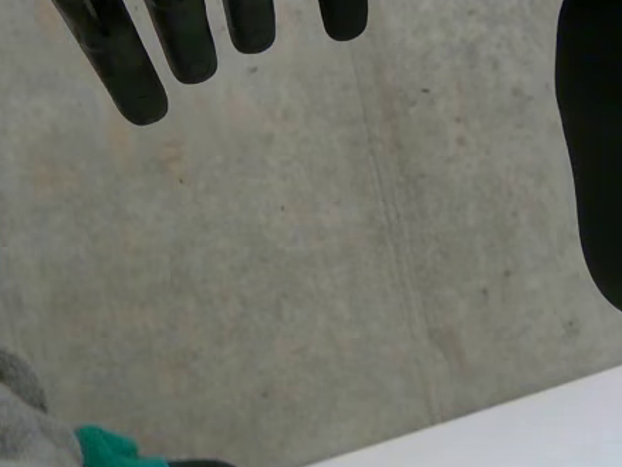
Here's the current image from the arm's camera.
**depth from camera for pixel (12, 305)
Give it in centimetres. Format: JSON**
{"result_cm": 65.0}

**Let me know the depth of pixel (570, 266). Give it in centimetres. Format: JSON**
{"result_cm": 73.9}

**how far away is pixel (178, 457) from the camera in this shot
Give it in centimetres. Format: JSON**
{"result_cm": 67.4}

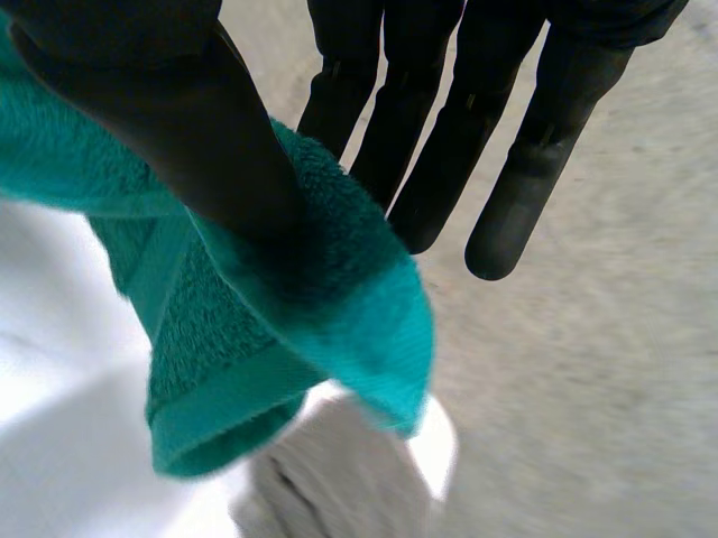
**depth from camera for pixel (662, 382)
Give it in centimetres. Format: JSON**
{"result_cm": 61.7}

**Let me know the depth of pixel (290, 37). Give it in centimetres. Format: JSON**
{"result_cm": 70.8}

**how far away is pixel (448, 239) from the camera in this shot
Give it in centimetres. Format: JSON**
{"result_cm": 68.7}

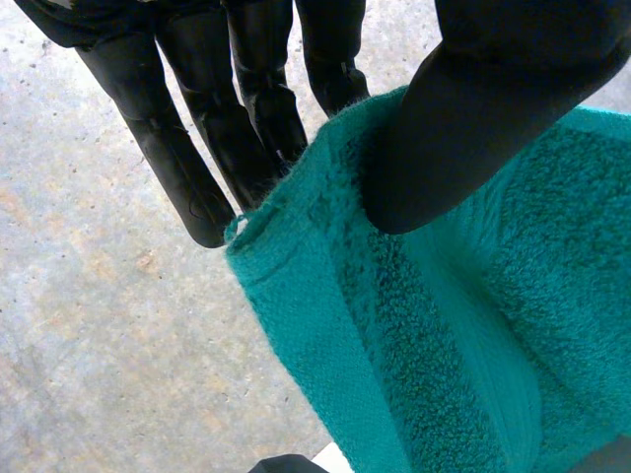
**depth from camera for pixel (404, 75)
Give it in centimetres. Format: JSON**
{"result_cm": 73.5}

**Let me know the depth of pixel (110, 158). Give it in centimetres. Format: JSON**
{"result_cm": 60.0}

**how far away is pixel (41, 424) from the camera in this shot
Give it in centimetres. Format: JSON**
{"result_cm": 53.8}

